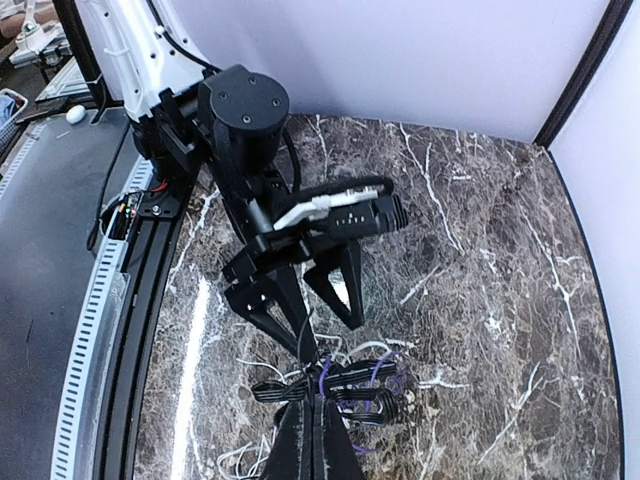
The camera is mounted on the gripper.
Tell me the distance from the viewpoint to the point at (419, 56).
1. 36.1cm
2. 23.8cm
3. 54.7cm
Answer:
3
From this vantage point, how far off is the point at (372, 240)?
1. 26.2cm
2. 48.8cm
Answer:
2
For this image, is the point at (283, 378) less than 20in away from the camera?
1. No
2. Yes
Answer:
2
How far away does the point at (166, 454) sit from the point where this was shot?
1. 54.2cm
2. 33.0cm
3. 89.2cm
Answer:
2
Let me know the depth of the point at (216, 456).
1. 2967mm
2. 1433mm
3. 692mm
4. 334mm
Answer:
4
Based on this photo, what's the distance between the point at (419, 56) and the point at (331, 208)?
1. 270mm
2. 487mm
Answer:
2
